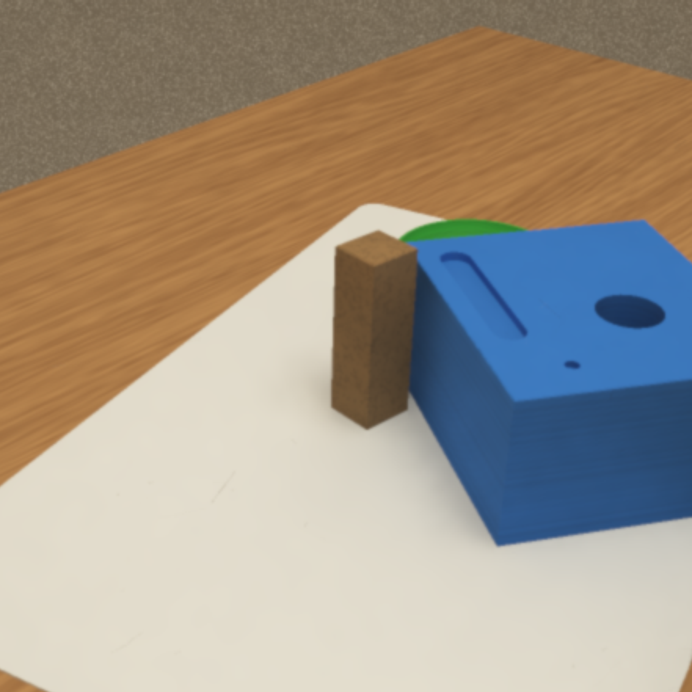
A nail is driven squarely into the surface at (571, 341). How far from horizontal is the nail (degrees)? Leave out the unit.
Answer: 90
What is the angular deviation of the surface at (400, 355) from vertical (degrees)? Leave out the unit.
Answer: 0
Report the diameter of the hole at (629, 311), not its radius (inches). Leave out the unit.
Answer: 1.1
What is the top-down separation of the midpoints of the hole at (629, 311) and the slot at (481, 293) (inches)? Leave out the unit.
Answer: 2.4
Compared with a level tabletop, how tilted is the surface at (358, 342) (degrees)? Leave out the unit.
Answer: 90
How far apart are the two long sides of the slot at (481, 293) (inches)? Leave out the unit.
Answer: 0.6
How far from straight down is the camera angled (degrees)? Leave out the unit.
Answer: 59
